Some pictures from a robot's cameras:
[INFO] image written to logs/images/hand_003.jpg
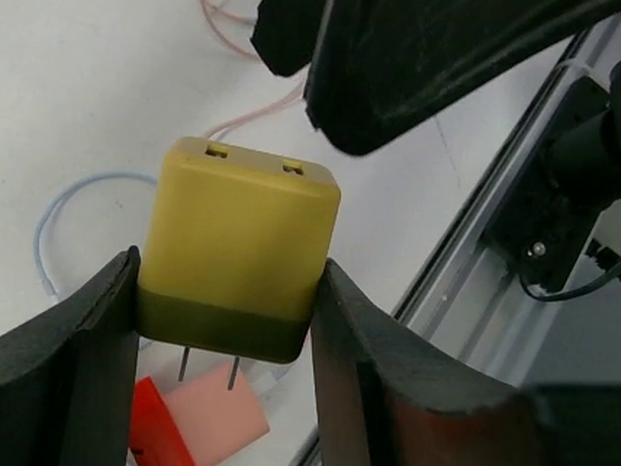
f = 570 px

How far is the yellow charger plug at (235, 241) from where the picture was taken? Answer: about 0.122 m
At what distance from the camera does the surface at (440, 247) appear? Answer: about 0.423 m
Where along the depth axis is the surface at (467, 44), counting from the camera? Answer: about 0.080 m
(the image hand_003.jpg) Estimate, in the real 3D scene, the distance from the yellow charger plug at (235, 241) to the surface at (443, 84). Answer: about 0.058 m
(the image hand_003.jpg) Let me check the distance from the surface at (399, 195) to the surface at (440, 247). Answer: about 0.048 m
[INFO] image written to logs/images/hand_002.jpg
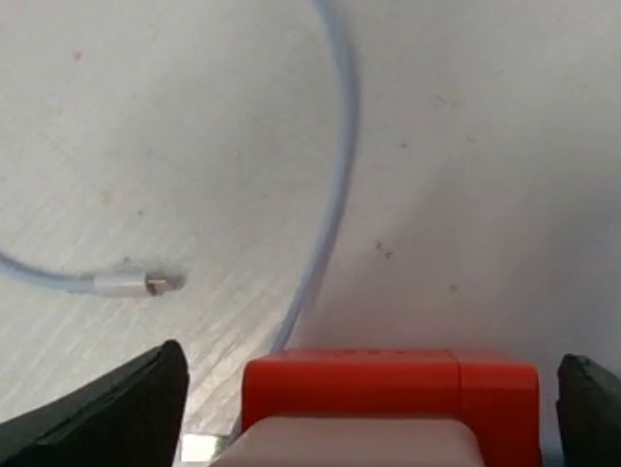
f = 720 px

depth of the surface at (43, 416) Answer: about 0.108 m
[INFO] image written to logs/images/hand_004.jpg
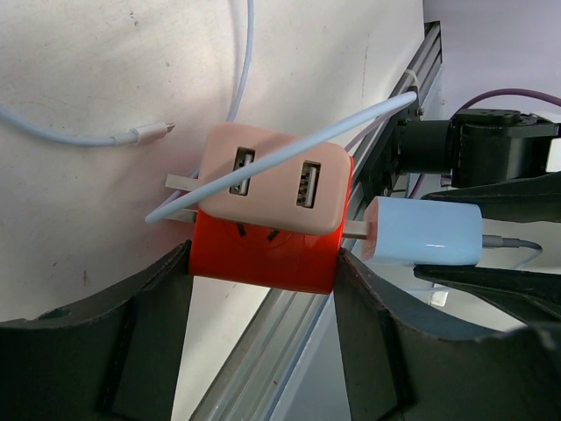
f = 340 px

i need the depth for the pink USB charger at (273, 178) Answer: about 0.110 m
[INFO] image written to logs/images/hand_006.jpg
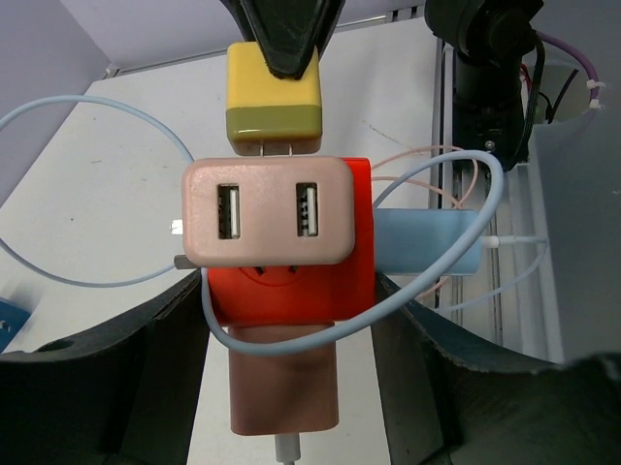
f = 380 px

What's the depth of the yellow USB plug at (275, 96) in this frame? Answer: about 0.161 m
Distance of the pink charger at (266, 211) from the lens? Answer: about 0.088 m
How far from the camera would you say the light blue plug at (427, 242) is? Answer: about 0.141 m
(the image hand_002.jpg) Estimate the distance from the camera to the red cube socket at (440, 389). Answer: about 0.136 m
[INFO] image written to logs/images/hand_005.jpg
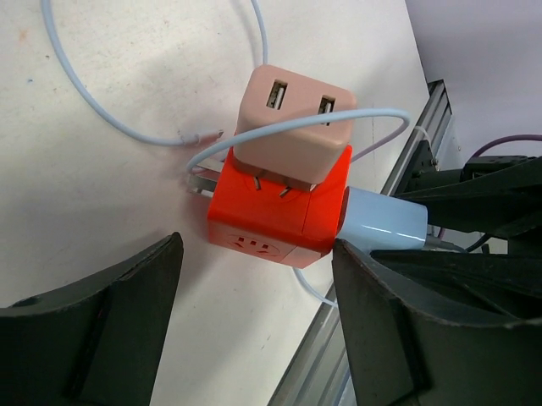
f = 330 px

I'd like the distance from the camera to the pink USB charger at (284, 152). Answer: about 0.130 m
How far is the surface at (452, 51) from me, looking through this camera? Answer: about 0.567 m
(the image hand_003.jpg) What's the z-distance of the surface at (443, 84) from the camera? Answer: about 0.082 m
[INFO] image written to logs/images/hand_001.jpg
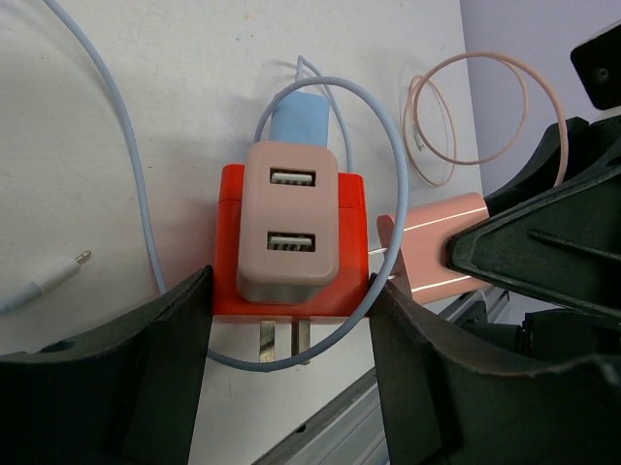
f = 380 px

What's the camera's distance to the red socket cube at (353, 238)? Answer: about 0.143 m
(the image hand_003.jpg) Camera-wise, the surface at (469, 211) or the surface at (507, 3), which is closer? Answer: the surface at (507, 3)
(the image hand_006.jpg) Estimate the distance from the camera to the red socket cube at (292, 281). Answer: about 0.126 m
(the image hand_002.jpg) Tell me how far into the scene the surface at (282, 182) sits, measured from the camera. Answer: about 0.206 m
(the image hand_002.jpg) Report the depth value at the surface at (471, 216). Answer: about 0.197 m
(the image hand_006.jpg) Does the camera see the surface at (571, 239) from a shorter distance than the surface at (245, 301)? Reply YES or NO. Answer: NO
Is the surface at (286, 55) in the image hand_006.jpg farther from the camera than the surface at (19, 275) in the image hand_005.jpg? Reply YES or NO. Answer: YES
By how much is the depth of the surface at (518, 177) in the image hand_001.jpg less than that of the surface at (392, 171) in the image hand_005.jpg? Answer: 0.215 m
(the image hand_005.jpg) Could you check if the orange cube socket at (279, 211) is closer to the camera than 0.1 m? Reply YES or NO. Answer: NO
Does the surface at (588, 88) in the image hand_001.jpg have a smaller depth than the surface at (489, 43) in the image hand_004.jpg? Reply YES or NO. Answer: YES
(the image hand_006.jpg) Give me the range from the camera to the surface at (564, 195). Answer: about 0.340 m
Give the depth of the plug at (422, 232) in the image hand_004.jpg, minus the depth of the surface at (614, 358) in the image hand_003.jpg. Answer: -0.305 m
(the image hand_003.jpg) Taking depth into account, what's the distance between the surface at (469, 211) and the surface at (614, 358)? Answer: about 0.150 m
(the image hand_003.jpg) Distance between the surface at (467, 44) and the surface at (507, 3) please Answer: about 0.007 m
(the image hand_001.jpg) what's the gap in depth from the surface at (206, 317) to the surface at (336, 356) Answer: about 0.138 m
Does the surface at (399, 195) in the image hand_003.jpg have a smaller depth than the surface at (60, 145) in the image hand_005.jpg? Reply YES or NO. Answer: NO
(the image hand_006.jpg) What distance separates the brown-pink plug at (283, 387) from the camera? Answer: about 0.136 m
